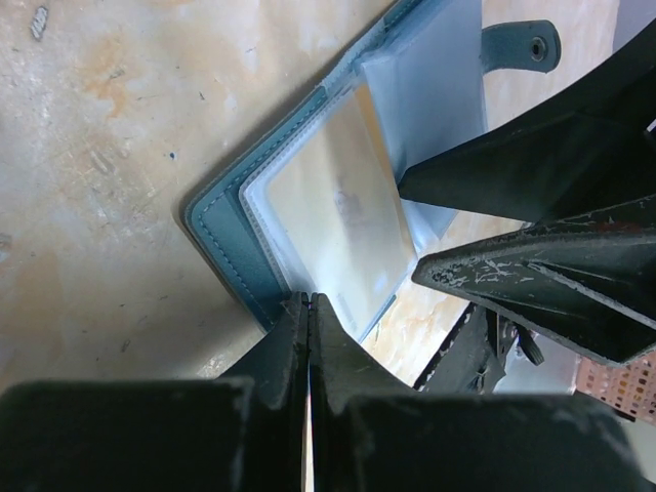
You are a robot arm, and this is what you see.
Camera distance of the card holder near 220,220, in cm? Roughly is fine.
About 12 centimetres
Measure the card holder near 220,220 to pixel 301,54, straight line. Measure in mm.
About 56 millimetres
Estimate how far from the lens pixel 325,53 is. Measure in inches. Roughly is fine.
About 5 inches
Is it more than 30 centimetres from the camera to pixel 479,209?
No
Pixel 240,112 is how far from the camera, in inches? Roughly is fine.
About 5 inches
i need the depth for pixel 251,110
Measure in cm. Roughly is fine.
About 12 centimetres
